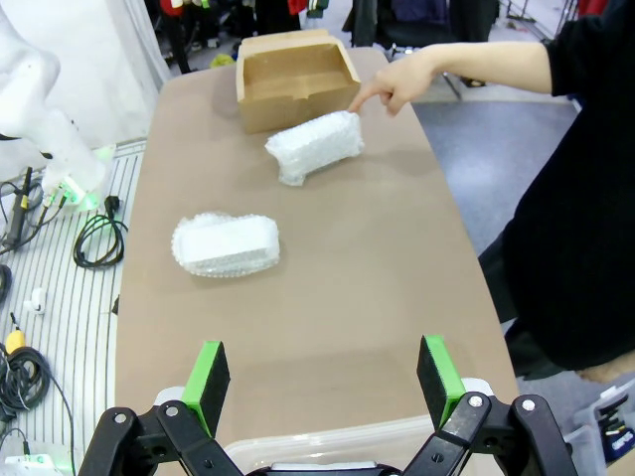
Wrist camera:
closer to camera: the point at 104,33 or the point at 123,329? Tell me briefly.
The point at 123,329, by the look of it.
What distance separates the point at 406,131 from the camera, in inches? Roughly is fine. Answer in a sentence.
I'd estimate 28 inches.
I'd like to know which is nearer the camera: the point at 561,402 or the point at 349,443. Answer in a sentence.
The point at 349,443 is closer.
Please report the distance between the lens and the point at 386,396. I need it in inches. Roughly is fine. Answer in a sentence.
The camera is 18 inches from the point at 386,396.
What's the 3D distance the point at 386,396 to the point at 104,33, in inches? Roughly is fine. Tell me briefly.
Best guess: 75 inches.
